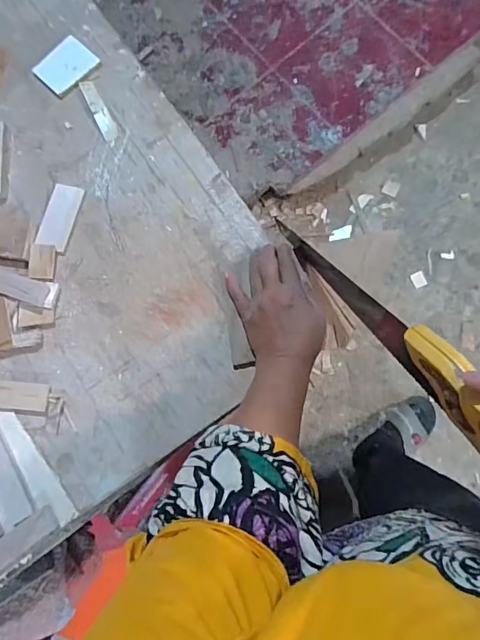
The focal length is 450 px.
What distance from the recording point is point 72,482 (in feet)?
1.690

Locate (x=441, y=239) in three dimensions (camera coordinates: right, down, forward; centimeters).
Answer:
(54.0, -21.7, 120.0)

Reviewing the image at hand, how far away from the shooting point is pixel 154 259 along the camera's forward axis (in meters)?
0.554

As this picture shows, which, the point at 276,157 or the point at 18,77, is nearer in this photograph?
the point at 18,77

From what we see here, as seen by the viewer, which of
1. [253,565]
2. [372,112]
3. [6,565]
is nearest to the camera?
[253,565]

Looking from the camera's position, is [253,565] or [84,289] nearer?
[253,565]

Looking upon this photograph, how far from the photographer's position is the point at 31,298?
54.6 centimetres

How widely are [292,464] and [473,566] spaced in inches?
5.64

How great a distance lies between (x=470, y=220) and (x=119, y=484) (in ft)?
3.657

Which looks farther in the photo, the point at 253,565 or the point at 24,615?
the point at 24,615

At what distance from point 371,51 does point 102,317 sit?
106.8 cm

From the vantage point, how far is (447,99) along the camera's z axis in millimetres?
1219

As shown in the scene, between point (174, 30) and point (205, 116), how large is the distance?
296 millimetres

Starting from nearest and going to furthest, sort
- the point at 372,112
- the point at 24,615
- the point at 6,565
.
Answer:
the point at 6,565 → the point at 24,615 → the point at 372,112

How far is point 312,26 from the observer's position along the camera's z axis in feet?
3.945

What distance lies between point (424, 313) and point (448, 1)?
0.805 meters

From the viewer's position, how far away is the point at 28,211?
57.3 centimetres

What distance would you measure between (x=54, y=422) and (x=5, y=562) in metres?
0.157

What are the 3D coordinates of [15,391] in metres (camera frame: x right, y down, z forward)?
(-0.267, 0.085, 0.533)

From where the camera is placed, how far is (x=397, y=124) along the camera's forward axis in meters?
1.169

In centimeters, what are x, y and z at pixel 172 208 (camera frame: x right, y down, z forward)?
(-8.5, -14.0, 56.3)

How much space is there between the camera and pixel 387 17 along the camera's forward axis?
1.177 meters

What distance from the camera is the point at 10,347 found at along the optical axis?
53.9 centimetres
